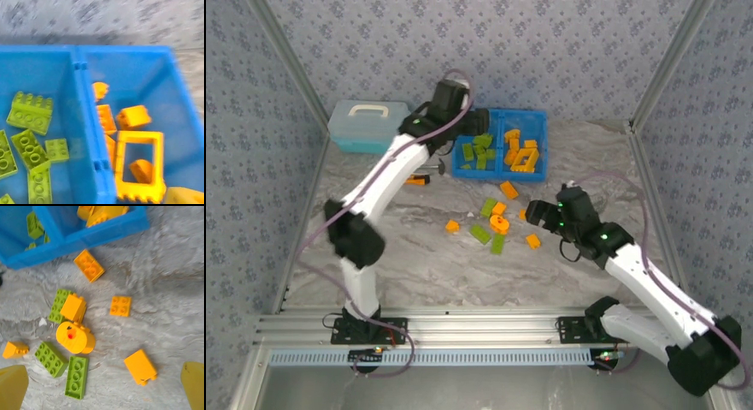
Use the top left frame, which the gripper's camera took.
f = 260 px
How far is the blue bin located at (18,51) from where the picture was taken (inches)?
Approximately 12.9 inches.

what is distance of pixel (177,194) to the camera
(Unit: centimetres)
Estimated at 8.7 centimetres.

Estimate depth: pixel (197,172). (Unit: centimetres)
The camera is 35.7 centimetres from pixel (197,172).

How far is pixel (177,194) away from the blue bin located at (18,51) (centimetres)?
I get 29.2 centimetres.

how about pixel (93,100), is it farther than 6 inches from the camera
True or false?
True.

